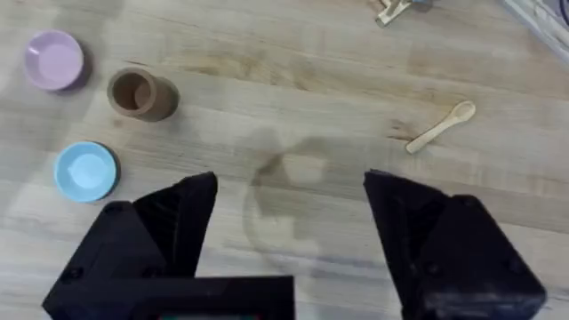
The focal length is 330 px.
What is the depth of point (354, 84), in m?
0.444
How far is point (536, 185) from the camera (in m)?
0.448
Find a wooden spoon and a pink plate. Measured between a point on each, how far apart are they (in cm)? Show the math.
Wooden spoon: at (463, 111), depth ≈ 44.4 cm
Pink plate: at (54, 61), depth ≈ 42.9 cm
Gap across the image ≈ 55.2 cm
Depth gap = 44.4 − 42.9 = 1.5 cm
Total distance = √(gap across the image² + depth gap²) = √(55.2² + 1.5²) = 55.2 cm
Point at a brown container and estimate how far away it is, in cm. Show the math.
Location: (140, 94)
Edge pixels: (131, 116), (152, 75)
Size in pixels = √((152 − 131)² + (116 − 75)²) = 46 px
Real size ≈ 5.4 cm
Depth = focal length × real size ÷ size in pixels = 330 × 5.4 ÷ 46 = 38.7 cm
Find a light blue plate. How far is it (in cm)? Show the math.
Location: (85, 168)
Edge pixels: (54, 172), (116, 172)
Size in pixels = 116 − 54 = 62 px
Real size ≈ 8.1 cm
Depth = focal length × real size ÷ size in pixels = 330 × 8.1 ÷ 62 = 43.1 cm
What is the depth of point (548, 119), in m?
0.450
